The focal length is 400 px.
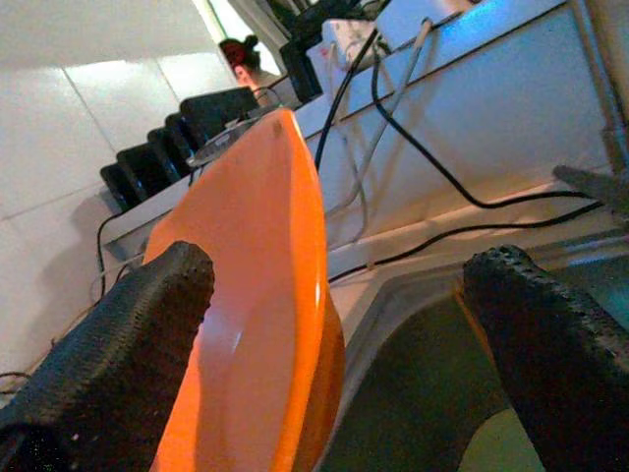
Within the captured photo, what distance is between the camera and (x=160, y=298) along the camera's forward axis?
7.3cm

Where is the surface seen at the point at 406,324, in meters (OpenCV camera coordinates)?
(0.096, 0.097, 0.410)

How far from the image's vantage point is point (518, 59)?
0.379 meters

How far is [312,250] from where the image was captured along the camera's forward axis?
0.340ft

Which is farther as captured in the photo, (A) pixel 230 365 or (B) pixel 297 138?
(A) pixel 230 365

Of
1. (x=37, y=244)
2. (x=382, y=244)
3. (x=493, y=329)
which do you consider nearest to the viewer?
(x=493, y=329)

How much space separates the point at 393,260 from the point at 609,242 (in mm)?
244

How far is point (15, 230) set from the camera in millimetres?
754

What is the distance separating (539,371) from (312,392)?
0.047m

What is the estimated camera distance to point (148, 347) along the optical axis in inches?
2.60

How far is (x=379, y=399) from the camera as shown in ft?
1.183

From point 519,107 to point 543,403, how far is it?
39.6 centimetres

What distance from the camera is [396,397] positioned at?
37.2 centimetres

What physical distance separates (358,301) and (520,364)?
0.420 m

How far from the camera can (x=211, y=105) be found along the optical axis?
716 mm

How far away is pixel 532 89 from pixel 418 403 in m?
0.328

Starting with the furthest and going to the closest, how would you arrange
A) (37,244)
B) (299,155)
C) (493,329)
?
(37,244) → (299,155) → (493,329)

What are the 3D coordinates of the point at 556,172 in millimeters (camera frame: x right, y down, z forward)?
(213, -52, 344)

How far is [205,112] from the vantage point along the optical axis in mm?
700

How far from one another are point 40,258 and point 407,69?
2.537 ft

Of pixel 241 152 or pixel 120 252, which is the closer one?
pixel 241 152

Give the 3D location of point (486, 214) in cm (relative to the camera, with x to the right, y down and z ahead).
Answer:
(20.2, -2.0, 46.0)

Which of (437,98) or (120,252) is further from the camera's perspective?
(120,252)
